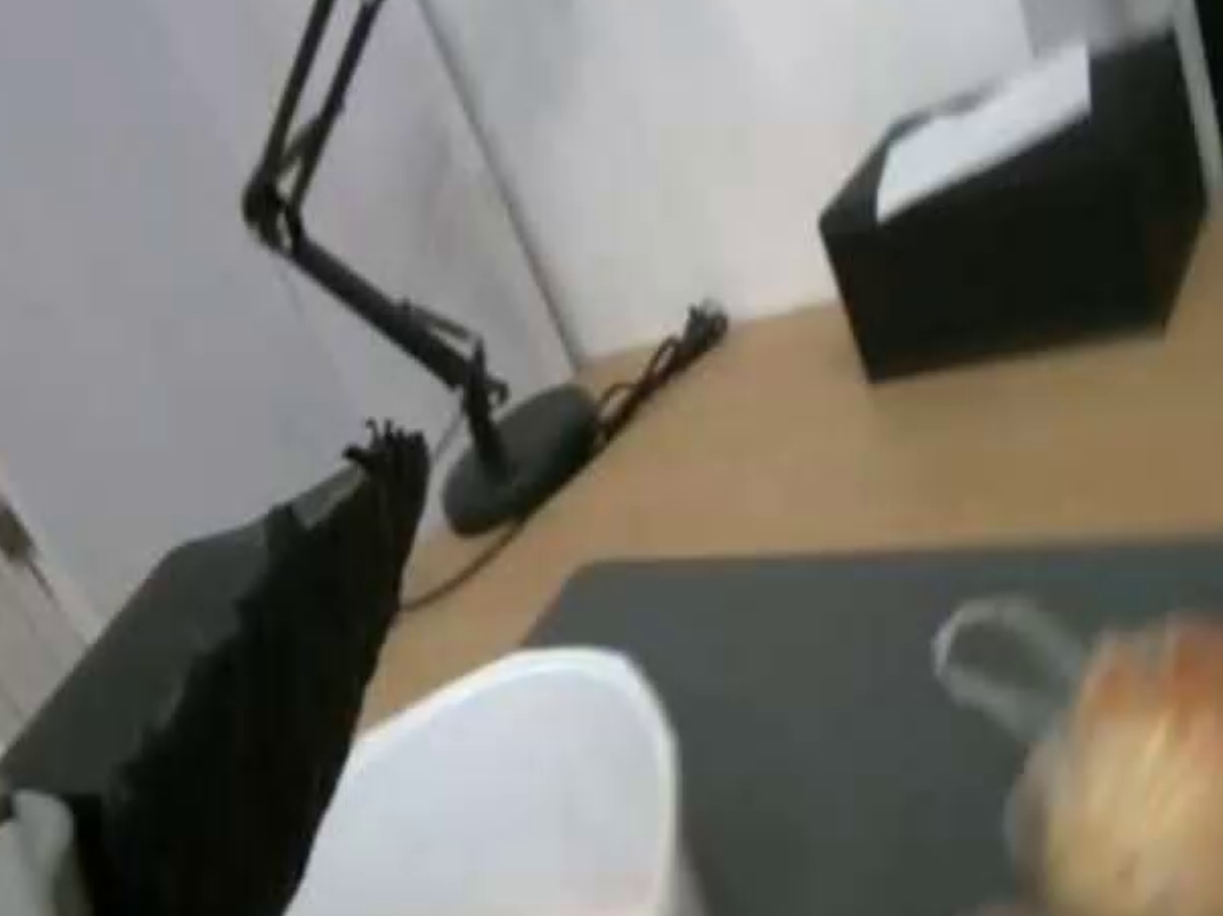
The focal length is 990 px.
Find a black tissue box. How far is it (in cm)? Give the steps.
Pixel: (1057, 244)
Edge pixels: (835, 277), (1200, 167)
Span in the image = √((1200 - 835)² + (277 - 167)²) = 381 px
Physical span ≈ 23.1 cm
Depth = focal length · physical span / span in the image = 990 · 23.1 / 381 = 60.0 cm
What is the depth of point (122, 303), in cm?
99.8
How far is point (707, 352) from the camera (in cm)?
86.8
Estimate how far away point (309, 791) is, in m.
0.099
